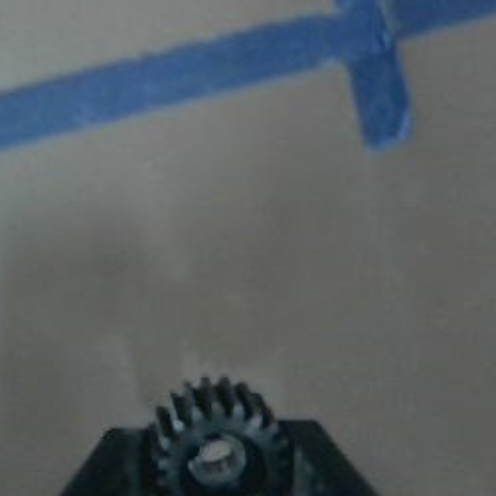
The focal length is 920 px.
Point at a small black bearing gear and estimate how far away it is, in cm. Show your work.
Location: (218, 441)
Opposite edges: (151, 454), (289, 454)
Apparent size = 289 - 151 = 138 px
Real size ≈ 2.1 cm
Depth = focal length · real size / apparent size = 920 · 2.1 / 138 = 14.0 cm
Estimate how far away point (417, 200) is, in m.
0.169
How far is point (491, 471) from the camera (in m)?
0.178
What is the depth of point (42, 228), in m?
0.168
